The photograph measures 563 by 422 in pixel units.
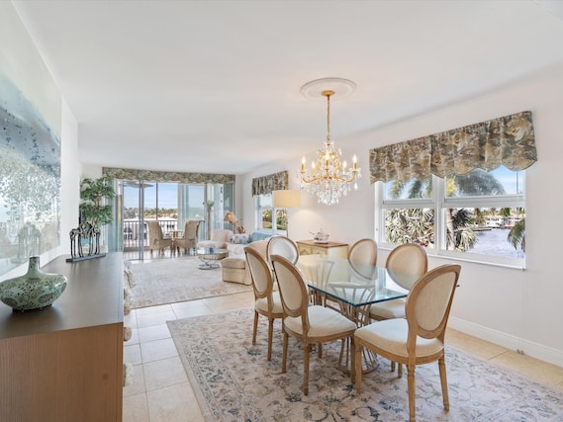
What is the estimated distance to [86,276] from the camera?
196 cm

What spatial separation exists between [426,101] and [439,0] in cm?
160

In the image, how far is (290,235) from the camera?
20.7 ft

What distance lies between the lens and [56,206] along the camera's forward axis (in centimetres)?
225

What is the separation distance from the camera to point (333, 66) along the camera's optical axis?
231 centimetres

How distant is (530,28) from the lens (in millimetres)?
1878

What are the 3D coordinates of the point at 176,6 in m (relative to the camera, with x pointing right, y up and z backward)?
(-0.57, 1.12, -1.62)

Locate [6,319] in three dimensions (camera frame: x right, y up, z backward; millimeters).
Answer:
(-1110, -439, -1179)

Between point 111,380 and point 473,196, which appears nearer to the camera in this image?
point 111,380

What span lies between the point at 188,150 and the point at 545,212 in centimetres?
512

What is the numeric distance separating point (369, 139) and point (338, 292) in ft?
9.05

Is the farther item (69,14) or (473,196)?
(473,196)

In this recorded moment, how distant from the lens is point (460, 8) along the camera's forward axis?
1680 millimetres

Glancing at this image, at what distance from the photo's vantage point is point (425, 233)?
377cm

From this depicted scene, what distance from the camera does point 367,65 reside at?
7.57 feet

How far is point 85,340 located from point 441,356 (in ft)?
6.61

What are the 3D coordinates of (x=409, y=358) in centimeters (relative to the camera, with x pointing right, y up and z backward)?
(78, -90, -183)

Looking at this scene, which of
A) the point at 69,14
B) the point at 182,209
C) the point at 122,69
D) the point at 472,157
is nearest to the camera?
the point at 69,14

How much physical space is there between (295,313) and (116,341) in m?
1.32

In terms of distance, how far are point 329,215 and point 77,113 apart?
3.83 meters

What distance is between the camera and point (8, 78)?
1413mm

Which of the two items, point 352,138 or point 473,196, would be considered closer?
point 473,196

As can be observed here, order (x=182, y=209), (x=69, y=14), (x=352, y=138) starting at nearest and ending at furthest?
(x=69, y=14), (x=352, y=138), (x=182, y=209)
